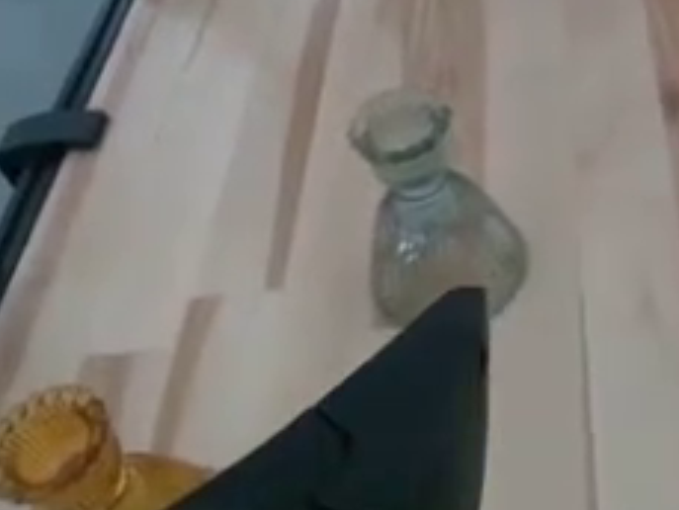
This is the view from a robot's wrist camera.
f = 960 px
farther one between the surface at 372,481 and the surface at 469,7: the surface at 469,7
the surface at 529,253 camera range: 41.5 centimeters
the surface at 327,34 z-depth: 55.7 centimeters
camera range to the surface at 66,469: 30.5 centimeters
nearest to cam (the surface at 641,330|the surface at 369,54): the surface at 641,330
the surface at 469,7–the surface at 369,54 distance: 6.4 centimeters
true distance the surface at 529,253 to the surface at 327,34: 21.0 centimeters
